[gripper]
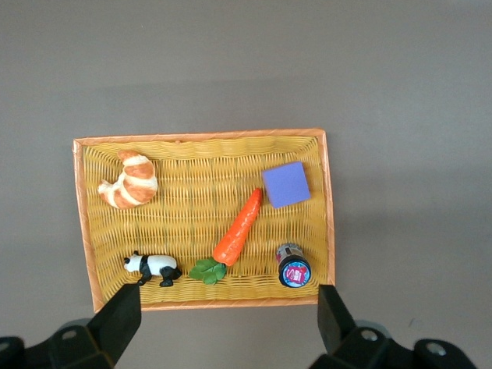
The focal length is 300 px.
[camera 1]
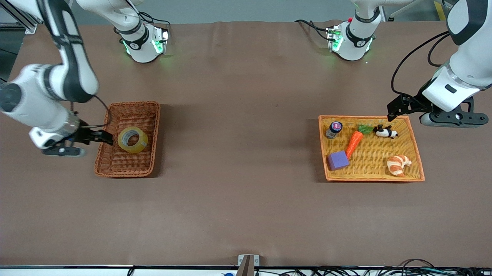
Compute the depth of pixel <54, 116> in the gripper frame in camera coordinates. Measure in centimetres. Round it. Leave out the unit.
53

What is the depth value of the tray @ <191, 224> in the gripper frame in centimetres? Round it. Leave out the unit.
54

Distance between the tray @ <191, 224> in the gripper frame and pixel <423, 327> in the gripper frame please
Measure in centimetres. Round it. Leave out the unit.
48

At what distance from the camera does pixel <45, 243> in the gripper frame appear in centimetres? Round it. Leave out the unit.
54

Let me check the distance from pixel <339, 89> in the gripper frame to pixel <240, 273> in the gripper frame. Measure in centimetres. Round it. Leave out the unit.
37

